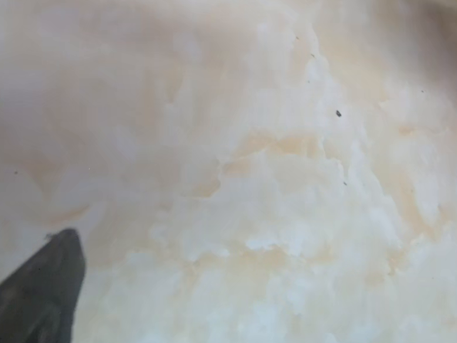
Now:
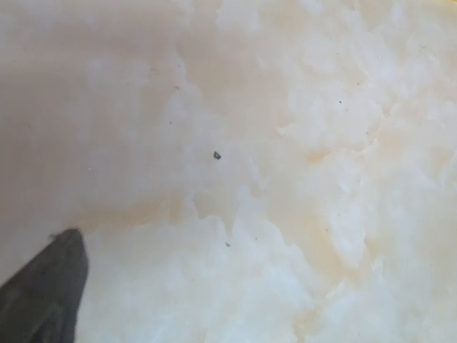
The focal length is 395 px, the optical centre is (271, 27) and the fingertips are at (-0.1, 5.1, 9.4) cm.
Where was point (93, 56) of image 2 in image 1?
[260, 20]
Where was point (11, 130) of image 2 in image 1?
[211, 65]
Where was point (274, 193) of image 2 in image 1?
[376, 152]
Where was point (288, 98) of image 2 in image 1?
[386, 79]
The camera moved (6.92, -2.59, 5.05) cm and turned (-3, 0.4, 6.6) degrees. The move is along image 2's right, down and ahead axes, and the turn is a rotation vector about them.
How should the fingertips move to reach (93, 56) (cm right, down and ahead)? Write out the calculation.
In image 1: (260, 20)
Lens distortion: small
Corrected for the turn = (260, 20) rotated by (3, -0.4, -6.6) degrees = (255, 1)
Shift in x = 255 − 93 = 162 px
Pixels from centre = 255 − 271 = -16 px
Depth = (focal length × move right − pixels from centre × move ahead) / shift = (395 × 6.92 − (-16) × 5.05) / 162 = (2733.4 − (-80.8)) / 162 = 2814.2 / 162 = 17.4 cm
Right of the camera = (x − centre x) × depth / focal length = (93 − 271) × 17.4 / 395 = -7.8 cm
Down from the camera = (y − centre y) × depth / focal length = (56 − 27) × 17.4 / 395 = 1.3 cm
Offset = (right, down, depth) − fingertips = (-7.8, 1.3, 17.4) − (-0.1, 5.1, 9.4) = (-7.7, -3.8, 8.0) cm
If I closed now, would that point be between the fingertips? no
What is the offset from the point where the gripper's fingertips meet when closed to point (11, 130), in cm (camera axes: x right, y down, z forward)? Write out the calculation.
In image 1: (211, 65)
Lens distortion: small
Corrected for the turn = (211, 65) rotated by (3, -0.4, -6.6) degrees = (212, 51)
Shift in x = 212 − 11 = 201 px
Pixels from centre = 212 − 271 = -59 px
Depth = (focal length × move right − pixels from centre × move ahead) / shift = (395 × 6.92 − (-59) × 5.05) / 201 = (2733.4 − (-297.95)) / 201 = 3031.35 / 201 = 15.1 cm
Right of the camera ≈ -10.0 cm
Down from the camera ≈ 3.7 cm
Offset = (right, down, depth) − fingertips = (-10.0, 3.7, 15.1) − (-0.1, 5.1, 9.4) = (-9.9, -1.4, 5.7) cm
If I closed now, would that point be between the fingertips? no
